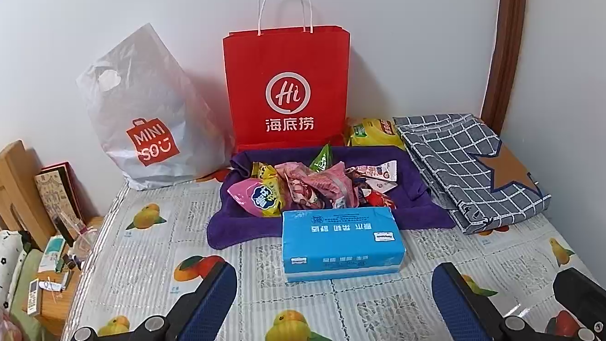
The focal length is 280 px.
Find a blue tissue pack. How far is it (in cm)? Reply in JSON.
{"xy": [333, 242], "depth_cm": 34.2}
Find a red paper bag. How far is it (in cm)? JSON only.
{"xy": [287, 77], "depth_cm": 47.8}
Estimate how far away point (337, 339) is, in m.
0.29
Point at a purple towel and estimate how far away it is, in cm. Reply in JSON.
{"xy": [231, 226], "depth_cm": 39.2}
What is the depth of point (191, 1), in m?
0.43
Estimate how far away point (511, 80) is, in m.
0.63
